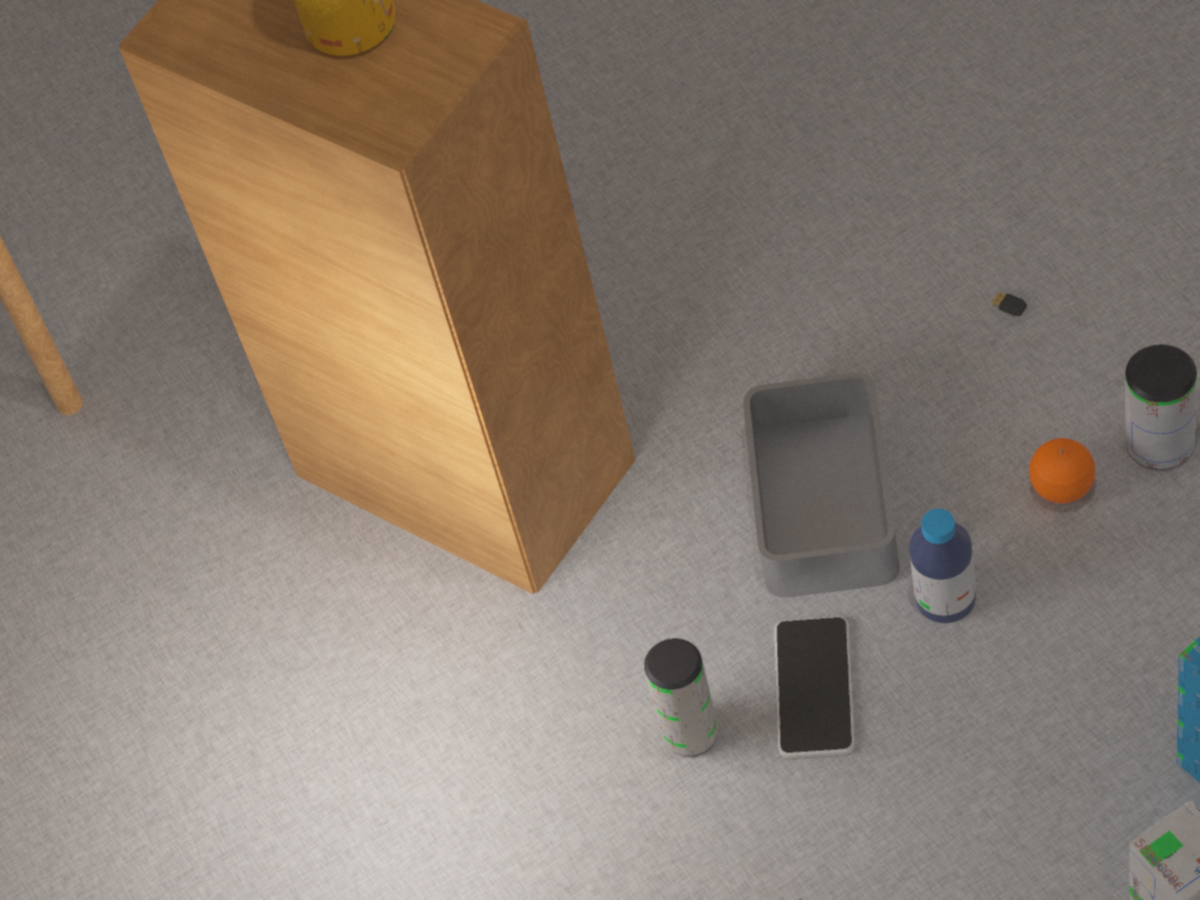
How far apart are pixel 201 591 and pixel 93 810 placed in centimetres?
25.1

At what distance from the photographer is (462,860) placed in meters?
2.814

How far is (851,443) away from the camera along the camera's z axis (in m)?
3.003

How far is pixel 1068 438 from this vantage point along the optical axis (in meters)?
2.916

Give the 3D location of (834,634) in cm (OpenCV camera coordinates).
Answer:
(22.0, 17.3, 288.0)

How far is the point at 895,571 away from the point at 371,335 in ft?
1.853

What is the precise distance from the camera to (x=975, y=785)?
2780 mm

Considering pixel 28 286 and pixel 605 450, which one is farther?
pixel 28 286

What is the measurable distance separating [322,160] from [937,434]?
78.3 cm

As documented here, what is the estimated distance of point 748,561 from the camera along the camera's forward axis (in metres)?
2.948

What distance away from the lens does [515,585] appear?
9.748ft

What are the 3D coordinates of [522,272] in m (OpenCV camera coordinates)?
(-0.068, -0.155, 2.669)

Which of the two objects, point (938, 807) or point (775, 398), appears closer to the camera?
point (938, 807)

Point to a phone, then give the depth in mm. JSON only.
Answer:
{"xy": [814, 687], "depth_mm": 2851}

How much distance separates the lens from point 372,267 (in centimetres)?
259.5

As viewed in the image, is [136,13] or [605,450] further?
[136,13]

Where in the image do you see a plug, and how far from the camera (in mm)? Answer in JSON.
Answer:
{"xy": [1010, 304], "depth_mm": 3060}

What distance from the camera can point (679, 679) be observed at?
273.2 centimetres

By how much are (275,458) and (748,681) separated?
0.559 meters
